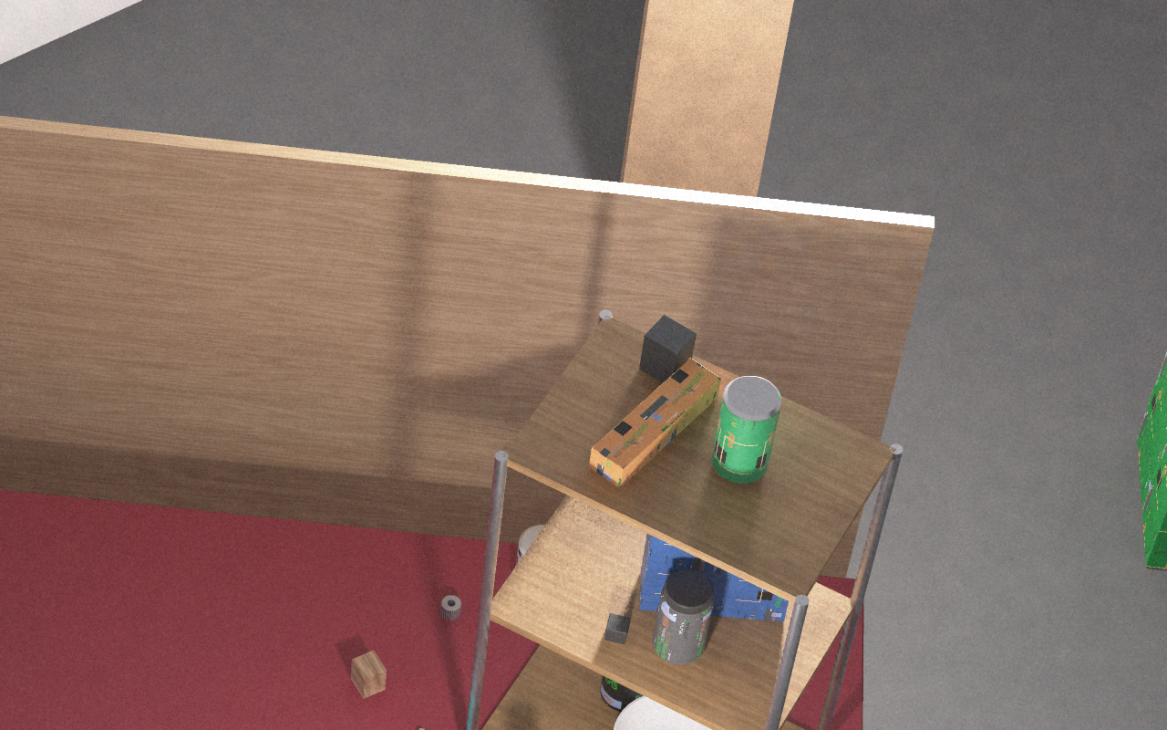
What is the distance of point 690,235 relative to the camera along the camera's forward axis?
413.7cm

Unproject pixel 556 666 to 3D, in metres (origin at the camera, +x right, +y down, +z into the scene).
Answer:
(-0.036, 0.398, 4.205)

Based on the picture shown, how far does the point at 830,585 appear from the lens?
434.9 cm

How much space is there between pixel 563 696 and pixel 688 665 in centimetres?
36.1

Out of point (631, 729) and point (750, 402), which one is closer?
point (750, 402)

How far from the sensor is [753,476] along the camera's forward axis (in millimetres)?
3649

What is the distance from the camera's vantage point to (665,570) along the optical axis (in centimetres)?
384.1

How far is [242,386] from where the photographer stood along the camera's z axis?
14.518 feet

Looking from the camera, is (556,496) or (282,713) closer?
(282,713)

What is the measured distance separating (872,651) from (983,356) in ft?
2.32

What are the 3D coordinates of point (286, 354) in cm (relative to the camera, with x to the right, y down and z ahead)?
(-40.7, -1.4, 436.7)

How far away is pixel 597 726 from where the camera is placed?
4.15 metres

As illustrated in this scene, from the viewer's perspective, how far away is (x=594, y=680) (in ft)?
13.77

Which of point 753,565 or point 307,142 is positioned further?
point 307,142

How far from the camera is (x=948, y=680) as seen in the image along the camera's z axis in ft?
17.32

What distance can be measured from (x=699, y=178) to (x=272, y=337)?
4.764ft

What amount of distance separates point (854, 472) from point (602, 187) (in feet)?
2.00
